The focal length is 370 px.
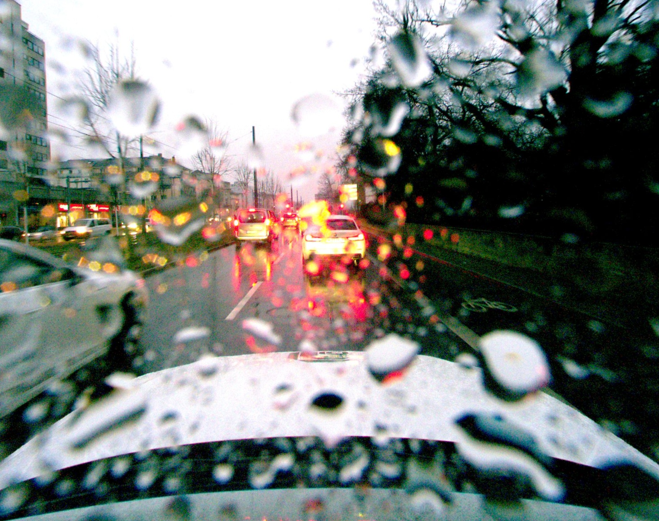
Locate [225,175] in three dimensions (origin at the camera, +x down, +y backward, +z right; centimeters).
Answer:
(-491, -2089, -604)

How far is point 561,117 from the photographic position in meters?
11.8

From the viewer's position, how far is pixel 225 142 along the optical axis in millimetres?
20622

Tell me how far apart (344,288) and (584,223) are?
573 centimetres

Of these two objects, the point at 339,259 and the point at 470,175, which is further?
the point at 470,175

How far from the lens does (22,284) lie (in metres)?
2.73

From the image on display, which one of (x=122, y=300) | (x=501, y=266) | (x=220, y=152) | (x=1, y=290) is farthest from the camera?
(x=220, y=152)

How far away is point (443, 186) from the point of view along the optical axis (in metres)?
16.3

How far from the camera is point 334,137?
5054cm

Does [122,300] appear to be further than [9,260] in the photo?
Yes

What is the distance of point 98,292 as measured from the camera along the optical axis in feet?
11.6

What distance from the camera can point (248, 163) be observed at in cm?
3031

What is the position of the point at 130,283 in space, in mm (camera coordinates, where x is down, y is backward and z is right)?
(220, -3700, -1994)

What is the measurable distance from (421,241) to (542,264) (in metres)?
8.97

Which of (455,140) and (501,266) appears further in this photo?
(455,140)

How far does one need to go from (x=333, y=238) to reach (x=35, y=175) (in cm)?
2119

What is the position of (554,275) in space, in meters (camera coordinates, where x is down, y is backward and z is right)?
(0.24, -7.57, 4.41)

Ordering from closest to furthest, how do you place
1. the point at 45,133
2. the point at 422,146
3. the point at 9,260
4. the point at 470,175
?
the point at 9,260 < the point at 470,175 < the point at 422,146 < the point at 45,133

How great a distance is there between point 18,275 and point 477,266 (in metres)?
9.15

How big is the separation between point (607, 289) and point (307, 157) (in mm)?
47914

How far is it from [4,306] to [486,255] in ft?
34.0

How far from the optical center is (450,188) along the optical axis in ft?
50.2

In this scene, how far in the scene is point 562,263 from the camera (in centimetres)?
735
